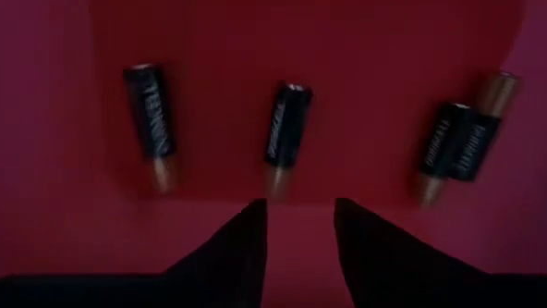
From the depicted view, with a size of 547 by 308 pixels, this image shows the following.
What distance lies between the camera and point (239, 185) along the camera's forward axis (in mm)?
144

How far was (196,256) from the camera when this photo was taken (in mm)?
64

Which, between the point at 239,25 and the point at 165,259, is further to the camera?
the point at 165,259

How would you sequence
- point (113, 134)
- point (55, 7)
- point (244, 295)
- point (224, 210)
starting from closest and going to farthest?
point (244, 295) < point (55, 7) < point (113, 134) < point (224, 210)

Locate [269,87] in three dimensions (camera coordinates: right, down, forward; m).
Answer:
(-0.002, -0.028, 0.127)

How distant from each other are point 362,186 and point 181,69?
102 mm

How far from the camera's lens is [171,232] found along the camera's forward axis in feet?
0.491

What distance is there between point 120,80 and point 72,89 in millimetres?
19

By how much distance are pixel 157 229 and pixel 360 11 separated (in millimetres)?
135

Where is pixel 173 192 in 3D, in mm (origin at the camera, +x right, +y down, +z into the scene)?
(-47, 18, 140)

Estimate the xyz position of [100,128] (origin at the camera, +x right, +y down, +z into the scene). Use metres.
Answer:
(-0.072, -0.011, 0.123)

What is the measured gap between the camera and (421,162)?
0.147 meters

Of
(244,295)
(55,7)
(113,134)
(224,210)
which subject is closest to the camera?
(244,295)

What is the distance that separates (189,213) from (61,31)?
9.0 centimetres

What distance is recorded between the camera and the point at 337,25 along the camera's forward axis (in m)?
0.121

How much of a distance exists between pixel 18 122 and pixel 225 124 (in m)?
0.082

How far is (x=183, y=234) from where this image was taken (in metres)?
0.151

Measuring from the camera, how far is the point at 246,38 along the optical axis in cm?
11.7

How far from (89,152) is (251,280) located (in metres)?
0.095

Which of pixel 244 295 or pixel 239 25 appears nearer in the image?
pixel 244 295

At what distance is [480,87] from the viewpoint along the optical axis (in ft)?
0.420

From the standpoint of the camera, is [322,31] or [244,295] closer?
[244,295]

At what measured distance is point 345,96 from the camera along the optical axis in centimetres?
13.3
